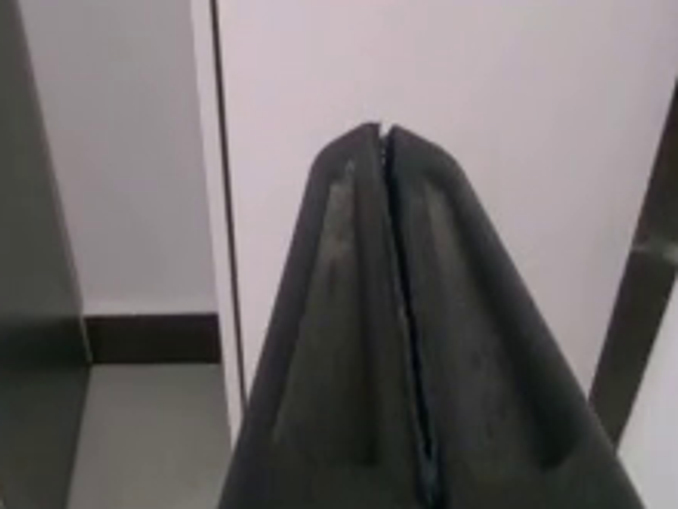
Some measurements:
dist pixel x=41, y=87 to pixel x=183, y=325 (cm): 27.4
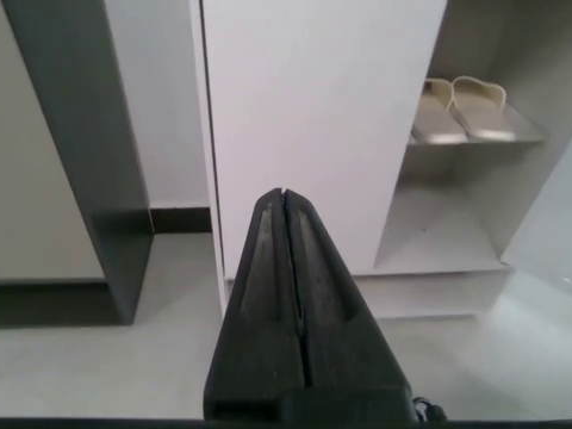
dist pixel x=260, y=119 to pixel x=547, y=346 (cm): 59.6
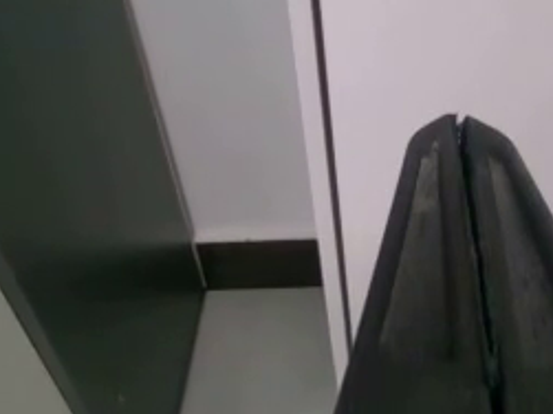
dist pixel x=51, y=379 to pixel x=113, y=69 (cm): 20.6
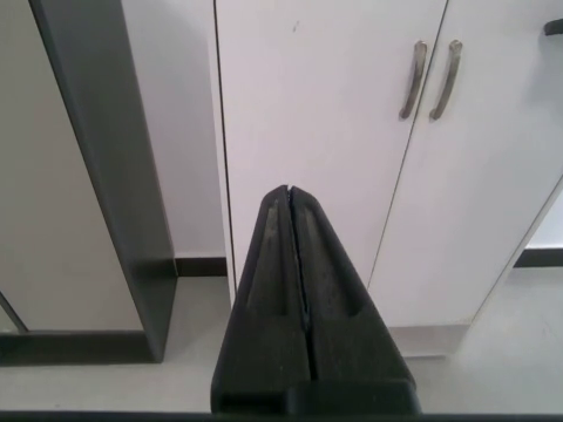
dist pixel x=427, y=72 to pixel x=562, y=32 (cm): 12.4
